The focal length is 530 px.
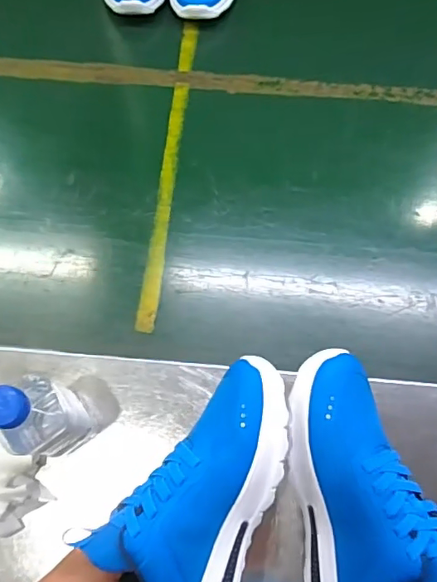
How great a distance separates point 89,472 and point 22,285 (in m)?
0.230

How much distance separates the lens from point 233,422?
38.0cm

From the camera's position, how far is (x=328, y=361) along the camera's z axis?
407 millimetres

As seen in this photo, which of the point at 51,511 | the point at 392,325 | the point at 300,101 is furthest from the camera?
the point at 300,101

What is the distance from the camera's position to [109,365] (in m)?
0.553

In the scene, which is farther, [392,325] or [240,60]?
[240,60]

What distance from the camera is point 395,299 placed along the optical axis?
605mm

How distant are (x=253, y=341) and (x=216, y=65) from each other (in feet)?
1.235

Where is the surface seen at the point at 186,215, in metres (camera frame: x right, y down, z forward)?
(-0.039, -0.090, 0.644)

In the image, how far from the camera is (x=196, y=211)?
646mm

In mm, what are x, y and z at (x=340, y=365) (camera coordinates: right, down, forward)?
(95, 58, 408)

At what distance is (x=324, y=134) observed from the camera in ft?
2.174

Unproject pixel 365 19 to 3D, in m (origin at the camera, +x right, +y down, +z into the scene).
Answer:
(0.198, -0.365, 0.739)

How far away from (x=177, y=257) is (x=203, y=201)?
3.16 inches

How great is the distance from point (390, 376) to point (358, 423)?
206 millimetres

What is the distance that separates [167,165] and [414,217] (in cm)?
30.5

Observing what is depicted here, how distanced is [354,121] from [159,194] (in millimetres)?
258

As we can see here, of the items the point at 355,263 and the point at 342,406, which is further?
the point at 355,263

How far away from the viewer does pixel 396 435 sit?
534mm

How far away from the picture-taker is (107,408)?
544 millimetres

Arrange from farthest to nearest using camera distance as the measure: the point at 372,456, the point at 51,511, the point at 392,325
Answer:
the point at 392,325 → the point at 51,511 → the point at 372,456

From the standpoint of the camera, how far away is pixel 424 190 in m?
0.648

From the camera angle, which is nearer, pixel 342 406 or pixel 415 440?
pixel 342 406
